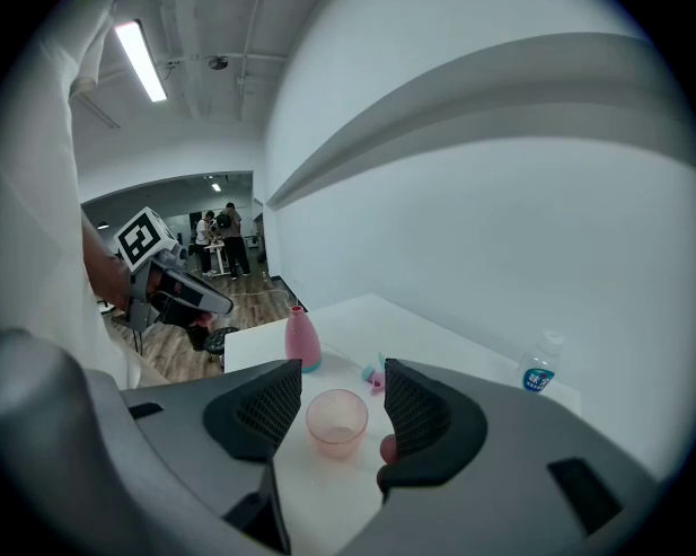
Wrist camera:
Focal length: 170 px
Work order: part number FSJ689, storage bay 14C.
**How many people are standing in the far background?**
Two people

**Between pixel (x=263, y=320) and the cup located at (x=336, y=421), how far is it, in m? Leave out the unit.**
1.97

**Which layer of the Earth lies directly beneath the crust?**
The mantle

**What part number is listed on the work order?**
The part number listed is FSJ689.

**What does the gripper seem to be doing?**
Reaching to grasp a cup

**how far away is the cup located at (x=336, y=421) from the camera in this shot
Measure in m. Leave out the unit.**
0.20

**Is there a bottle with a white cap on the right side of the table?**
Yes, a clear bottle with a white cap stands there.

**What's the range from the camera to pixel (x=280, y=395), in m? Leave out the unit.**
0.07

